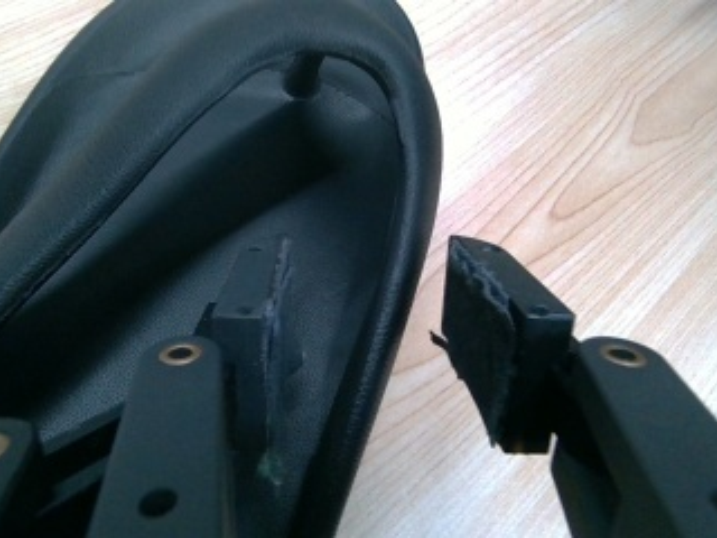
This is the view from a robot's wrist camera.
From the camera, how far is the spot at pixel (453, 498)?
Around 13.9 cm.
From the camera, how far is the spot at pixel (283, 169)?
Around 15.9 cm.
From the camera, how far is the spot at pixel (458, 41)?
Around 20.4 cm.
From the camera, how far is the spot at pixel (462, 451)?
Around 14.4 cm.
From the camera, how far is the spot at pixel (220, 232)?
Around 14.5 cm.
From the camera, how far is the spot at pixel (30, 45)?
Around 15.3 cm.
